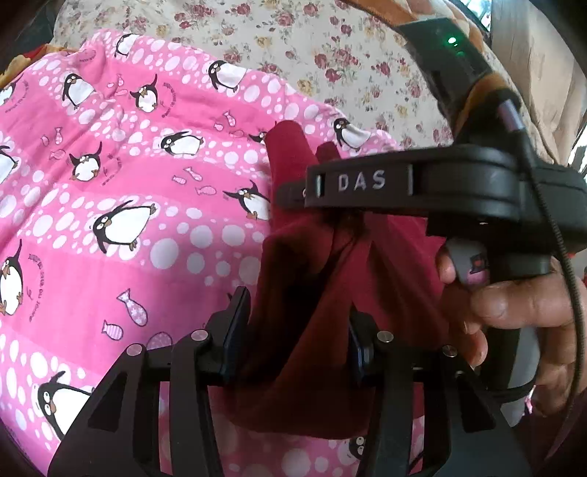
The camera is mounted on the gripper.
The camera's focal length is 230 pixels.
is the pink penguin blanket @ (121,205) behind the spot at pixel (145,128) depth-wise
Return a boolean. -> False
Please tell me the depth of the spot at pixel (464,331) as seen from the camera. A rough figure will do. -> 8 centimetres
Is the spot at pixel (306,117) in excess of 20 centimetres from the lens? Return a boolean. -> True
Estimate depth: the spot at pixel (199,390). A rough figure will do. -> 5 centimetres
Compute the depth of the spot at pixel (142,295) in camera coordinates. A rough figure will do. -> 11 centimetres
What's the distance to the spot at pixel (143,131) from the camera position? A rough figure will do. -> 21 centimetres
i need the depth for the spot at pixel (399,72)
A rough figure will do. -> 28 centimetres
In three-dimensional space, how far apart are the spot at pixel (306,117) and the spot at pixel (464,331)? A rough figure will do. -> 28 centimetres
